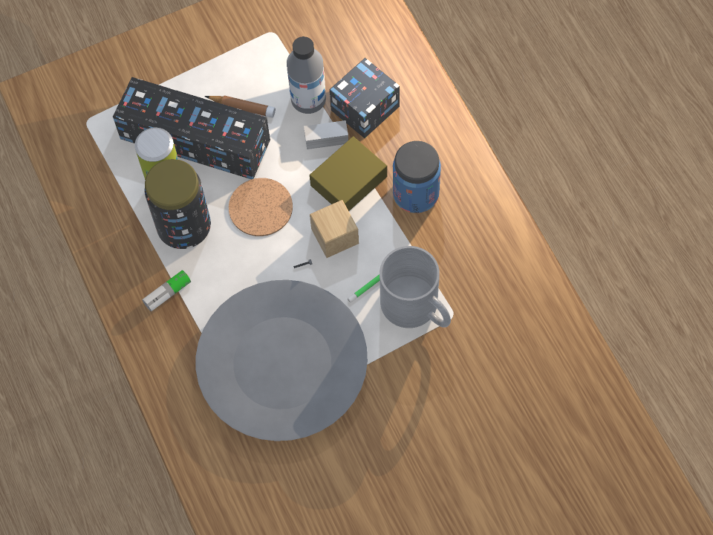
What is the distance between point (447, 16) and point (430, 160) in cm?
126.7

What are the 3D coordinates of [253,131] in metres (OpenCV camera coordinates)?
(-0.146, -0.193, 2.118)

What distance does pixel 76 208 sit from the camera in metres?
2.151

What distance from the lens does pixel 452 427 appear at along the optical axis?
2.000m

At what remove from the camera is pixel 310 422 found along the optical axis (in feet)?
6.534

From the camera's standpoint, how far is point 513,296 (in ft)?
6.815

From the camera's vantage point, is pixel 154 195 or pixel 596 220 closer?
pixel 154 195

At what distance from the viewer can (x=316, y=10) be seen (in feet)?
7.488

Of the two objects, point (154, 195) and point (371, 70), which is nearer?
point (154, 195)

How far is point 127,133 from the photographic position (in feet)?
7.113

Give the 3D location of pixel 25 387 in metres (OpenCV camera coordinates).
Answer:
(-0.648, 0.235, 2.916)

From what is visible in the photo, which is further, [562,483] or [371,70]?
[371,70]

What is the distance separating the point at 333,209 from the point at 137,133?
1.040 ft

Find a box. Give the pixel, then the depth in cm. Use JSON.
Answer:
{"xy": [348, 174], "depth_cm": 212.3}

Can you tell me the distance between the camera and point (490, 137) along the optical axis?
3.123 metres

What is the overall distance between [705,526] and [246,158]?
2.628ft

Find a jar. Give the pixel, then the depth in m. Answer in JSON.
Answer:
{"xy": [416, 177], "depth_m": 2.042}

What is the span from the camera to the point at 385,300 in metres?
2.013

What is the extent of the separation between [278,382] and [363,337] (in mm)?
131
